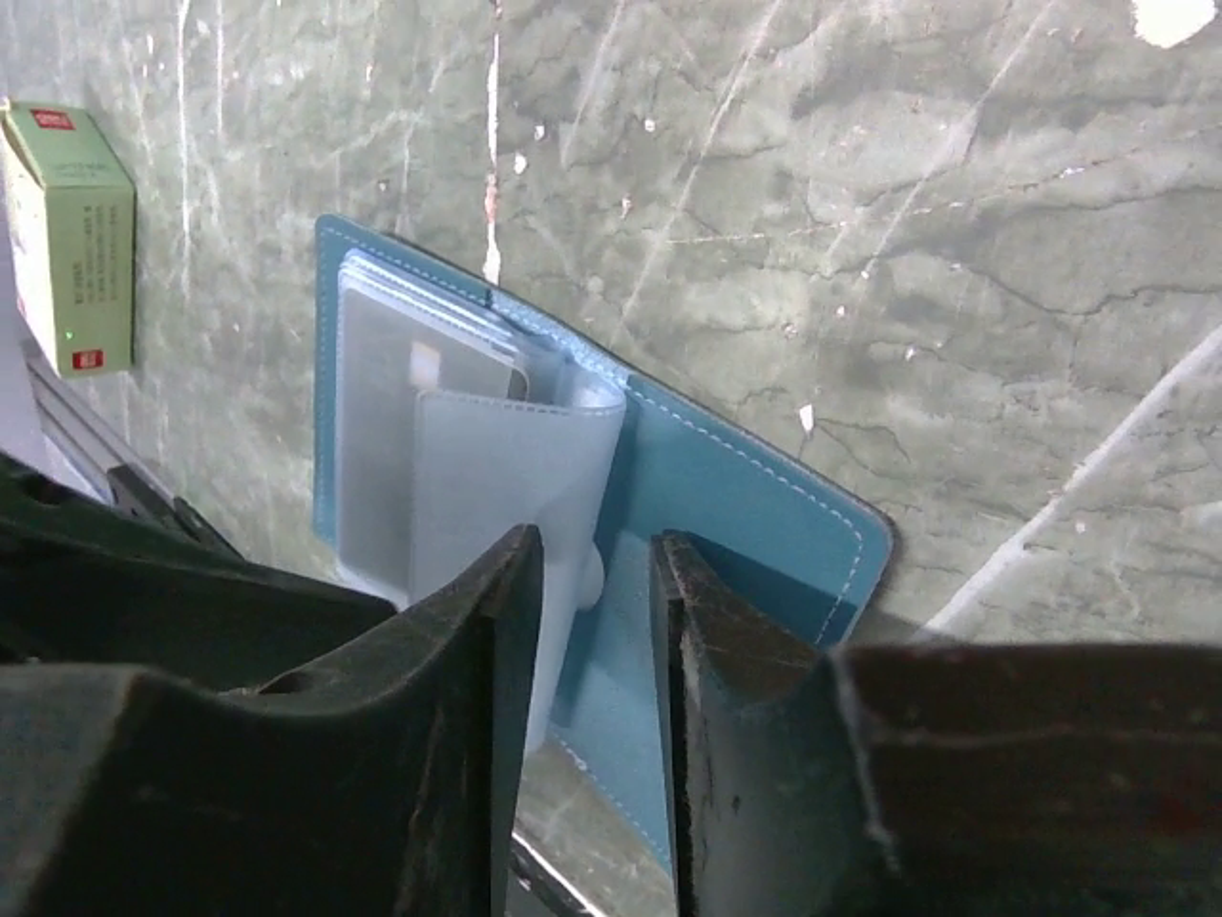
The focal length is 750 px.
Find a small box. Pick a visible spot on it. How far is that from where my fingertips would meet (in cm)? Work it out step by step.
Where the fingertips would meet: pixel (609, 538), depth ≈ 14.9 cm
Small box: pixel (69, 191), depth ≈ 29.8 cm
Ahead = object depth − fingertip depth = 29.8 − 14.9 = 14.9 cm
Right of the fingertips ≈ -22.0 cm
Down from the fingertips ≈ -12.2 cm
Straight-line distance = √(ahead² + right² + down²) = √(14.9² + (-22.0)² + (-12.2)²) = 29.2 cm
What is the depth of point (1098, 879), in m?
0.029
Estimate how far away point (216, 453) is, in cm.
33.5
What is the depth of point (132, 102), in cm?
29.0
